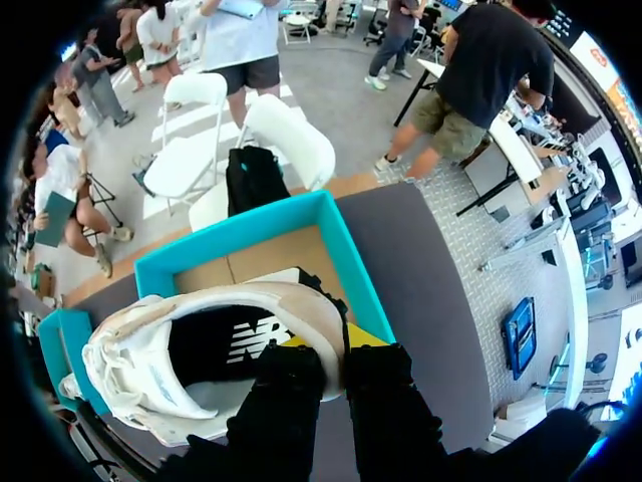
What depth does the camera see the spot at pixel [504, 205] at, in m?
1.486 m
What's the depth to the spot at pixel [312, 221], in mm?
442 mm
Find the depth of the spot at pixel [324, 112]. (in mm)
1638 mm
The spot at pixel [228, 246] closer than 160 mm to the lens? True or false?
false
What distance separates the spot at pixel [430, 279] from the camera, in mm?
492 mm
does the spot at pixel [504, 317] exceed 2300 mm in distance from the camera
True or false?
false
